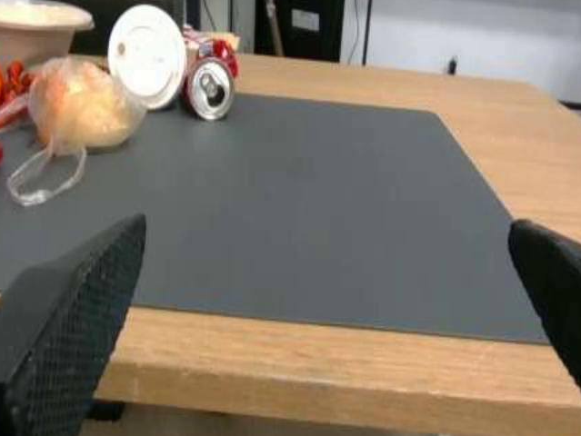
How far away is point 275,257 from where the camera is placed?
0.300 m

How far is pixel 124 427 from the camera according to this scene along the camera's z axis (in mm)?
1130

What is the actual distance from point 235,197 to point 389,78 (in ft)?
1.585

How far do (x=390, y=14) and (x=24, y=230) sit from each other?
278.4 centimetres

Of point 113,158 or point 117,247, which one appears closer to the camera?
point 117,247

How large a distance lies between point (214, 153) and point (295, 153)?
3.24 inches

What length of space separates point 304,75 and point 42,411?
2.289ft

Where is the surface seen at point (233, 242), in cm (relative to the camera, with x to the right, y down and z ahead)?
(-4.0, 1.3, 31.3)

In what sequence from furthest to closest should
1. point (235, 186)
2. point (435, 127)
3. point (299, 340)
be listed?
point (435, 127)
point (235, 186)
point (299, 340)

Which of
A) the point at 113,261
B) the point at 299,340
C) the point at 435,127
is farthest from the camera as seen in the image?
the point at 435,127

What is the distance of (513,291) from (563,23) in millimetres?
3091

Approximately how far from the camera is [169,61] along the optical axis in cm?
50.4

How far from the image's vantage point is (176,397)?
224mm

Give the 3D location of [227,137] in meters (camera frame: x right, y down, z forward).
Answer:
(-0.067, -0.064, 0.473)

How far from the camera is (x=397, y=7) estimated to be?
9.072ft

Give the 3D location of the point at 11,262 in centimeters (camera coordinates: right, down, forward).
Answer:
(-17.7, 2.1, 27.8)

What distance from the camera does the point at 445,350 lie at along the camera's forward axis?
9.55 inches

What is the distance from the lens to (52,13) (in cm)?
61.0

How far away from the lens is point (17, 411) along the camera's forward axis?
0.062 metres

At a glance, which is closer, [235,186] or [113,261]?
[113,261]

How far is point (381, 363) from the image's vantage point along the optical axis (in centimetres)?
23.2

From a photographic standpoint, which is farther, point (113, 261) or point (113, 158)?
point (113, 158)
